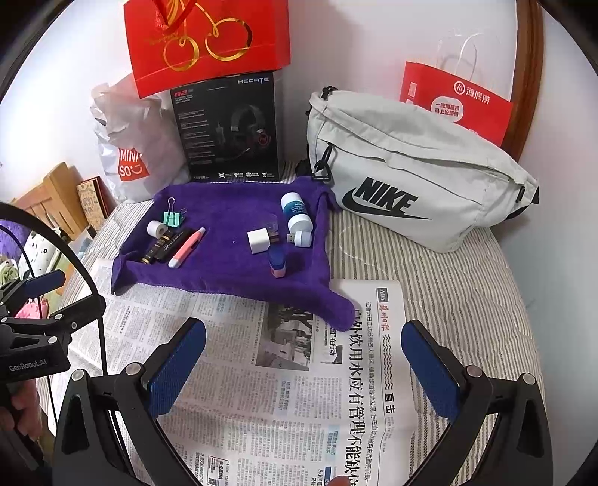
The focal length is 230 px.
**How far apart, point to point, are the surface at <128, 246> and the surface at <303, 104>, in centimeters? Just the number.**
44.3

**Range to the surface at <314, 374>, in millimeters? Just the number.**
226

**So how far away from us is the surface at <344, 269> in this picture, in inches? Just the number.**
12.6

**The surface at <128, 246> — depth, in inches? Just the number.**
12.1

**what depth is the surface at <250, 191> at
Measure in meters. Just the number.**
0.402

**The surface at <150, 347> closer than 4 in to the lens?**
no

